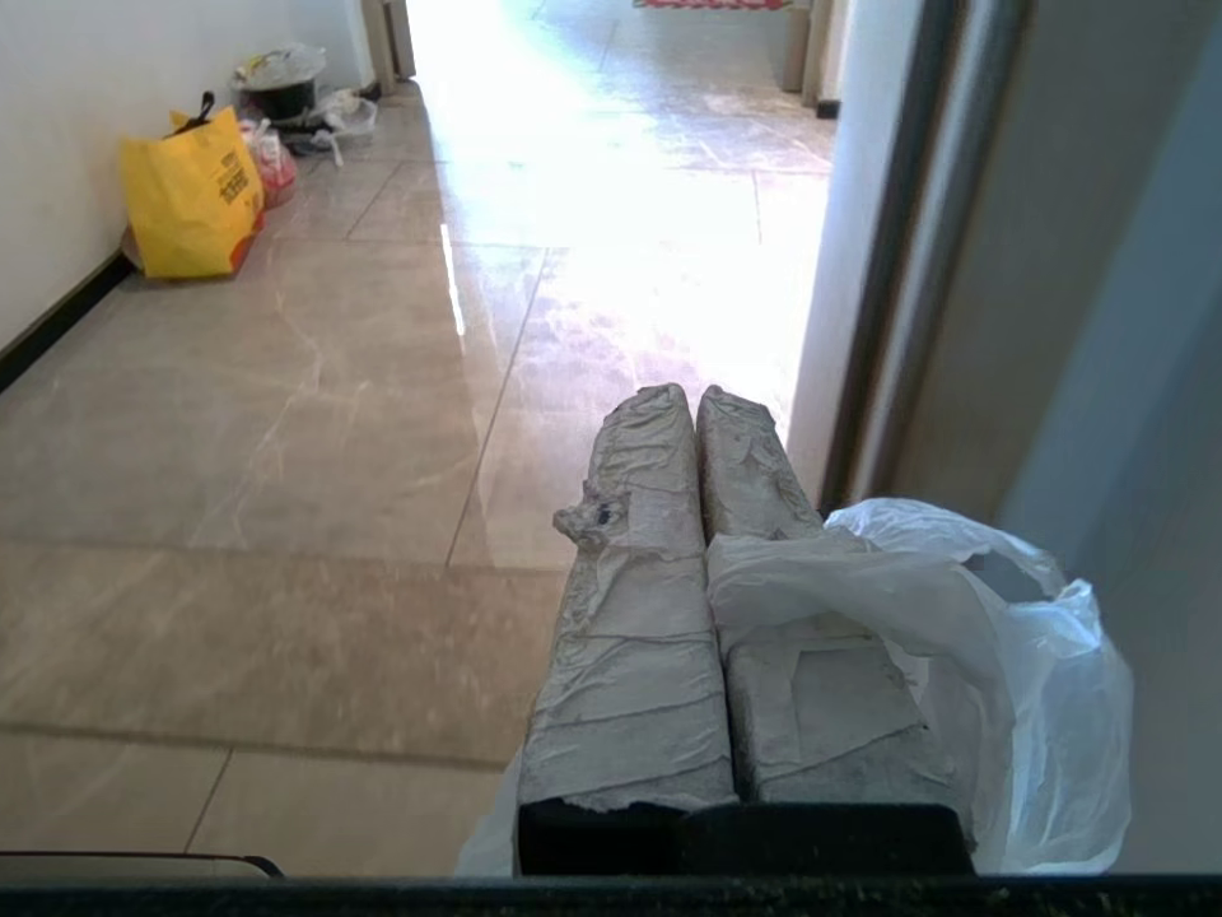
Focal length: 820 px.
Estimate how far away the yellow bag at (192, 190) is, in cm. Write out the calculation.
Real span ≈ 24.3 cm
Edges: (176, 134), (216, 275)
Apparent span = √((216 − 176)² + (275 − 134)²) = 147 px
Depth = focal length × real span / apparent span = 820 × 24.3 / 147 = 135.6 cm
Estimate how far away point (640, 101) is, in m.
2.29
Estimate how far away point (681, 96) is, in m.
2.33
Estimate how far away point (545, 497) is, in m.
1.10
